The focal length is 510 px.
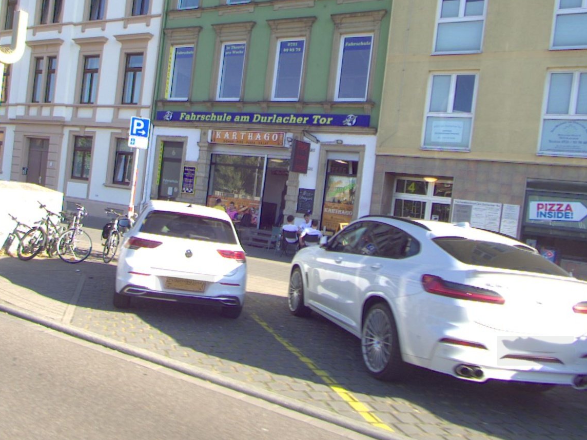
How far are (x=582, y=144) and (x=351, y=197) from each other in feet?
24.4

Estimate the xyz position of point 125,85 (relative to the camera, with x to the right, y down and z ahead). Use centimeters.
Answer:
(-720, -557, 2102)

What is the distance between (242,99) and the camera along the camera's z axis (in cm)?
1820

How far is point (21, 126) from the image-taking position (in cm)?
2308

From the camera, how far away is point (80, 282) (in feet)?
26.3

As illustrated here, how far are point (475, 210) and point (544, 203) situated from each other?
167cm

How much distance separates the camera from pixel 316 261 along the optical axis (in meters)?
7.23

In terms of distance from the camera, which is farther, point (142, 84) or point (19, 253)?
point (142, 84)

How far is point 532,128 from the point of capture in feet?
46.6

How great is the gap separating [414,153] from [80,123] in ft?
47.1

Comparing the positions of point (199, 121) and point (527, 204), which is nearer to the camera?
point (527, 204)

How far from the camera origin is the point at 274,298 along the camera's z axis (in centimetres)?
934

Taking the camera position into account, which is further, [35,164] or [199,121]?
[35,164]

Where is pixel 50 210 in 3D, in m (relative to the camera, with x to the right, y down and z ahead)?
(-5.12, -0.19, 10.21)

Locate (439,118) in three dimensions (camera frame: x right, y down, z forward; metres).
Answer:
(4.24, -2.88, 15.35)

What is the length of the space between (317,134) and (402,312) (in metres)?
12.6

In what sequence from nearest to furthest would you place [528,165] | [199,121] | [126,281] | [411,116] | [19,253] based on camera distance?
[126,281]
[19,253]
[528,165]
[411,116]
[199,121]

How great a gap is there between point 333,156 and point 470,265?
12557mm

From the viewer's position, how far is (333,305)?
6455 millimetres

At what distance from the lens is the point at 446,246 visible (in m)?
4.92

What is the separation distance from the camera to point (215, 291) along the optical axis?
6.27 metres

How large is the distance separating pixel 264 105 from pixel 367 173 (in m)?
4.34

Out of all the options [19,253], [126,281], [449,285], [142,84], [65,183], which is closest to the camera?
[449,285]
